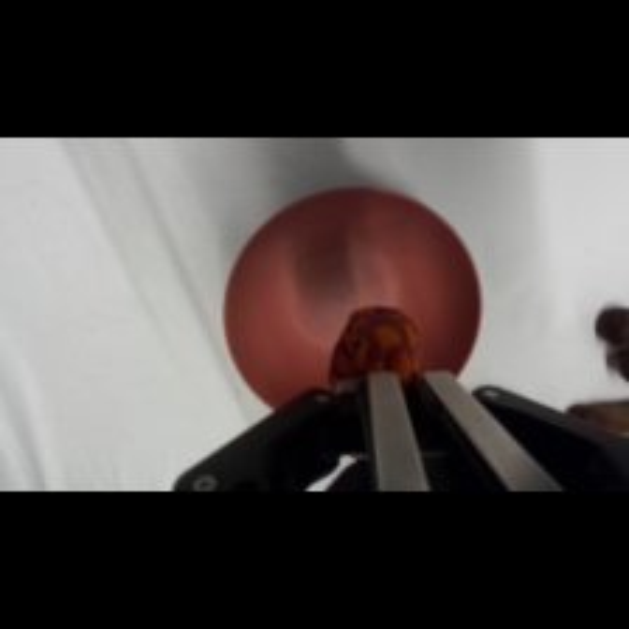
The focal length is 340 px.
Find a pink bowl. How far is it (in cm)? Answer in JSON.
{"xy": [296, 285], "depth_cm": 28.1}
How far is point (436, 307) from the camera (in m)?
0.26
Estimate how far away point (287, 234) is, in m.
0.24
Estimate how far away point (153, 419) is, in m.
0.32
